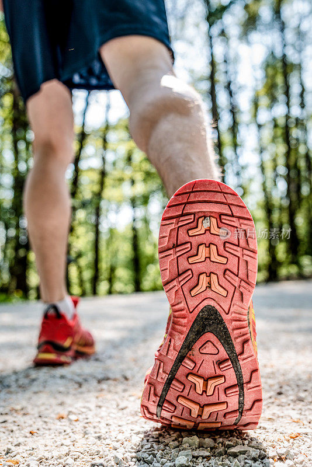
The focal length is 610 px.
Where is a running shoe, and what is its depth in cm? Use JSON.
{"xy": [207, 314], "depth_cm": 66.4}
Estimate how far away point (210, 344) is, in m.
0.662
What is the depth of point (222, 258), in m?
0.666
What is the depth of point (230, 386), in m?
0.660
